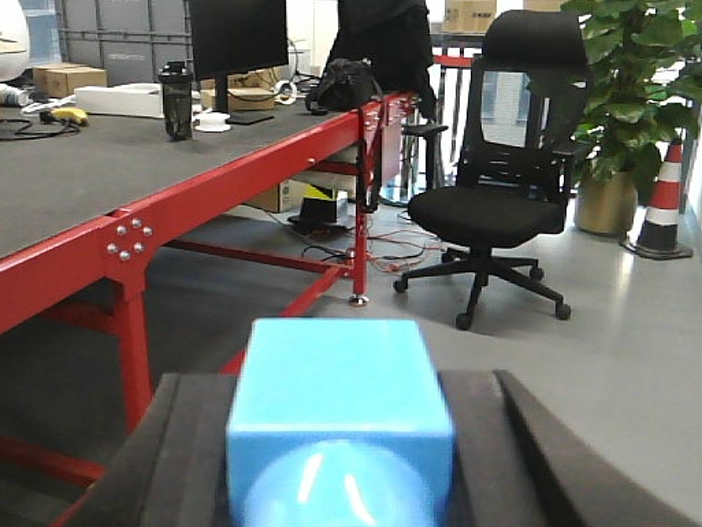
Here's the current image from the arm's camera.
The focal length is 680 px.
what depth is the light-blue block seen at (340, 377) at
Answer: Roughly 0.3 feet
Has the point at (657, 304) got more than 6 feet of space between it and the camera? True or false?
Answer: True
Is the point at (653, 418) less than 3 feet away from where the picture was taken? True or false?
Answer: False
I'm trying to tell which is farther from the camera, the point at (29, 92) or the point at (683, 461).
Answer: The point at (29, 92)
Measure how far the point at (479, 77) and the light-blue block seen at (340, 377) are from each other.
Answer: Roughly 8.6 feet
Out of the point at (181, 355) and the point at (479, 77), which one is the farther away?
Answer: The point at (479, 77)
Looking at this photo, what's the depth of the point at (537, 453)?
Answer: Roughly 0.3 feet
